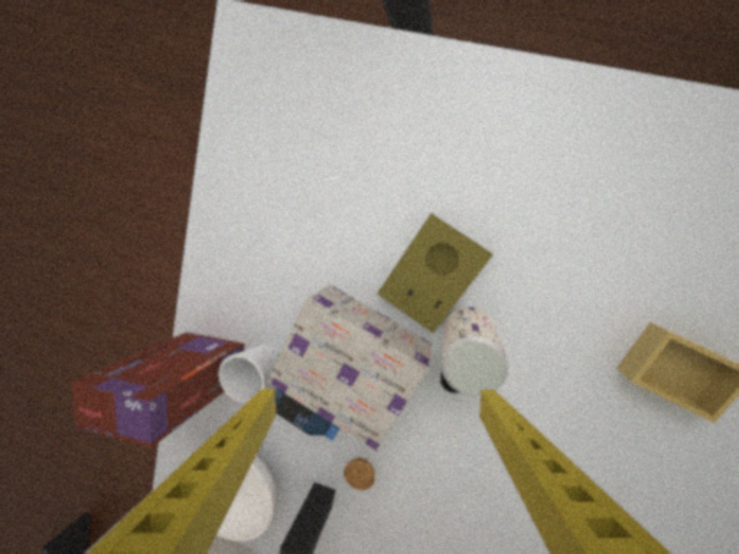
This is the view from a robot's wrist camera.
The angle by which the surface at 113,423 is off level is 0°.
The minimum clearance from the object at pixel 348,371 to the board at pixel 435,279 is 19 mm.
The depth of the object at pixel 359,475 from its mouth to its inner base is 14 mm.
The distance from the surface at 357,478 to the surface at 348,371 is 238 mm.
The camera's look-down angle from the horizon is 73°.
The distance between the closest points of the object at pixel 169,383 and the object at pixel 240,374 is 7 mm.
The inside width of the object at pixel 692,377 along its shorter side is 57 mm.
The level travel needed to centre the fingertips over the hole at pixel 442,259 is 9 mm.
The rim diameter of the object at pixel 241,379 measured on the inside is 64 mm.
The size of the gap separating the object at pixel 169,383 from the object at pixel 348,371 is 89 mm.
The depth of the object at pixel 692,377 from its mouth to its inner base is 32 mm.
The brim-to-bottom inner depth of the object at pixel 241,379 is 71 mm.
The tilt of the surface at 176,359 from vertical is 0°.
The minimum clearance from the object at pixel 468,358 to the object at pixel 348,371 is 21 mm.
